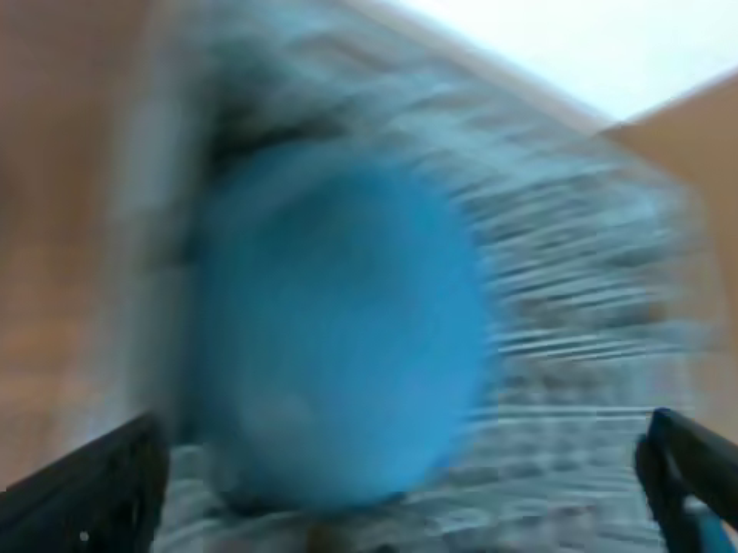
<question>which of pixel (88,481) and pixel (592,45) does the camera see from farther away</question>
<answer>pixel (592,45)</answer>
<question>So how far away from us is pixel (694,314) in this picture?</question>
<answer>500 mm</answer>
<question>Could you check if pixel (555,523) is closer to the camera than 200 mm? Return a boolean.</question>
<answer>false</answer>
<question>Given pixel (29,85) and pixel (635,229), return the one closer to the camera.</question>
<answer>pixel (29,85)</answer>
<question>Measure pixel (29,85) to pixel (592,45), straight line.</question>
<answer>468 mm</answer>
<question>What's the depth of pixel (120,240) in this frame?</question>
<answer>279 mm</answer>
